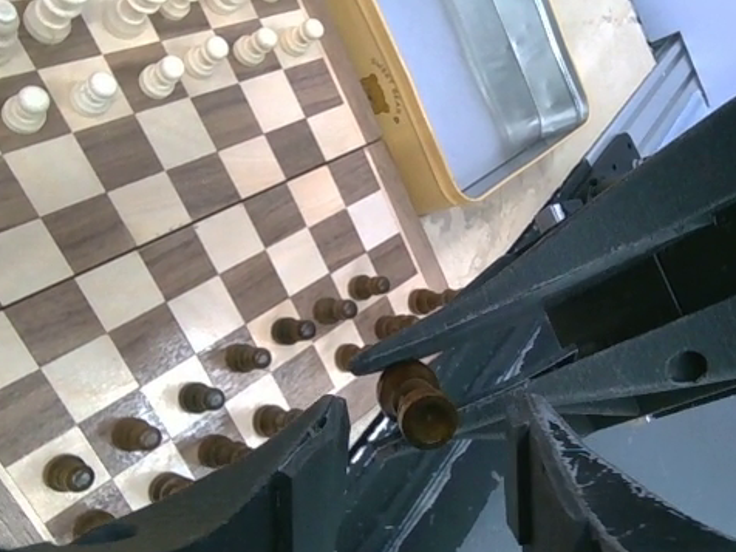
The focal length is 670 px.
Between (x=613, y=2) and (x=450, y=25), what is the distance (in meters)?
0.246

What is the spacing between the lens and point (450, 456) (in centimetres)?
46.4

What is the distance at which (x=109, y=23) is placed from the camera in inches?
13.38

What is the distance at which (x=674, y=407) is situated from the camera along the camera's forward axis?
188mm

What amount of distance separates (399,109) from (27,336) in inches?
9.58

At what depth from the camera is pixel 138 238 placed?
1.110 ft

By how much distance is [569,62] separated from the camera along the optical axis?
1.705 feet

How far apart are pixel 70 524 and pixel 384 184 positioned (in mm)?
249

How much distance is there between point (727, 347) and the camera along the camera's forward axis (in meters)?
0.147

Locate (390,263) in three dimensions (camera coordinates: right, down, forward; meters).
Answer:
(0.016, -0.008, 0.428)

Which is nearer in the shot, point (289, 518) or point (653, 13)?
point (289, 518)

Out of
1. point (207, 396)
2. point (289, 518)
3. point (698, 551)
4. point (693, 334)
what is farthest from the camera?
point (207, 396)

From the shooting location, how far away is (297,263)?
0.387m

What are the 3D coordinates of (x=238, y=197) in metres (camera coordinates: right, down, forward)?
(-0.067, -0.042, 0.372)

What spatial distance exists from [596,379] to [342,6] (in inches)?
12.93

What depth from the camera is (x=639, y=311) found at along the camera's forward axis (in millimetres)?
184

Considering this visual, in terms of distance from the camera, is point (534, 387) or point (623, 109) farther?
point (623, 109)

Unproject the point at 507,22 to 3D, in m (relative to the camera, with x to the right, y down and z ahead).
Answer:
(0.117, -0.210, 0.545)

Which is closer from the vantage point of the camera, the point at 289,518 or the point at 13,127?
the point at 289,518

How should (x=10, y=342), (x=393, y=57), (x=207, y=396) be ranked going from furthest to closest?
(x=393, y=57) > (x=207, y=396) > (x=10, y=342)

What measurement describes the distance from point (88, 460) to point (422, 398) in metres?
0.218

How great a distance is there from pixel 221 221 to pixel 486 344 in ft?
0.751

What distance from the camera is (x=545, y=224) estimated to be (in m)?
0.551
